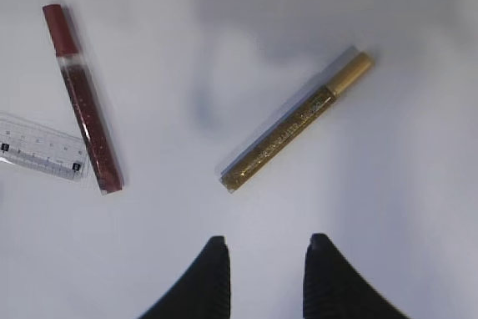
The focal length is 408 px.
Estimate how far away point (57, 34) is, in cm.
27.3
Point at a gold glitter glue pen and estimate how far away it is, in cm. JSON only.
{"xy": [296, 121], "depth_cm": 27.6}
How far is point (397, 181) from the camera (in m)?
0.29
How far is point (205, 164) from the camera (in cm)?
29.6
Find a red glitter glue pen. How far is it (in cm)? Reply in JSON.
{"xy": [83, 96], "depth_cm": 28.3}
